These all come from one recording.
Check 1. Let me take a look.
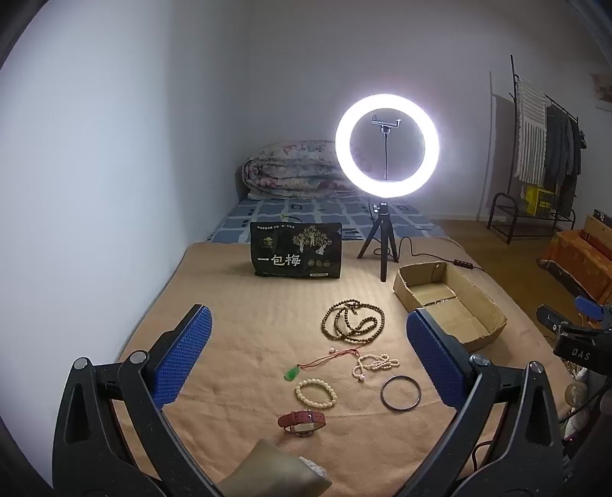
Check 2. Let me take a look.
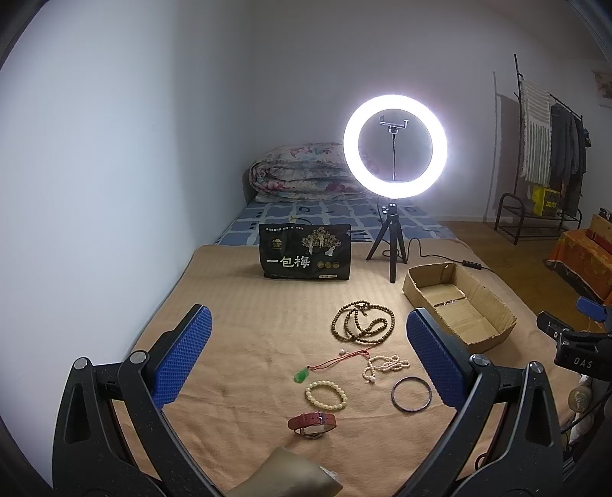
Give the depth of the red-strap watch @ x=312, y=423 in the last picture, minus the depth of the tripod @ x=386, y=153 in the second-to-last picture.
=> -11.4 inches.
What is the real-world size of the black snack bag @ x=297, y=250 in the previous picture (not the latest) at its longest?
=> 9.2 inches.
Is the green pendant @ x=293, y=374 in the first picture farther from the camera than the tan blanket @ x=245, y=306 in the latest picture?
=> No.
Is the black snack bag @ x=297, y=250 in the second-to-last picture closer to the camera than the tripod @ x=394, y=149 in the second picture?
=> No.
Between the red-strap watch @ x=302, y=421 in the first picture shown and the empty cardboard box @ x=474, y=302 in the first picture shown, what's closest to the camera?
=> The red-strap watch.
